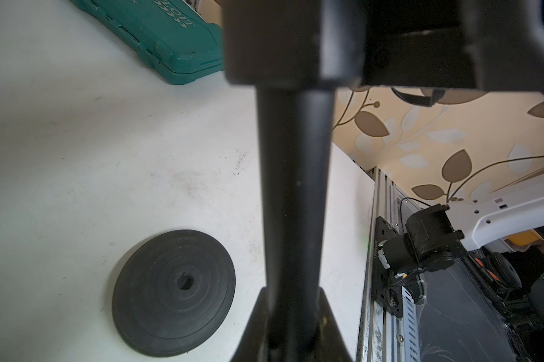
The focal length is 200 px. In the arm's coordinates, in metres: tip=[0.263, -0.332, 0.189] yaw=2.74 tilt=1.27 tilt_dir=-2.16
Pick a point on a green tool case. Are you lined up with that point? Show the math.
Green tool case: pixel (174, 40)
Spot straight below the gripper: (201, 344)
Offset right in the picture ≈ -0.170 m
Offset up in the picture ≈ 0.361 m
Picture right, in the arm's axes = (cos(yaw), sin(yaw)) = (cos(2.74), sin(2.74)) = (-0.920, 0.391)
Picture up, in the arm's axes = (-sin(yaw), cos(yaw)) = (-0.391, -0.920)
Move = offset right * picture right + offset up * picture up = -0.170 * (-0.920, 0.391) + 0.361 * (-0.391, -0.920) = (0.015, -0.399) m
New position = tip + move = (0.263, -0.332) + (0.015, -0.399) = (0.278, -0.731) m
Distance to move = sqrt(0.015^2 + (-0.399)^2) = 0.399 m
Lined up (within 0.02 m)? 0.399 >= 0.02, so no
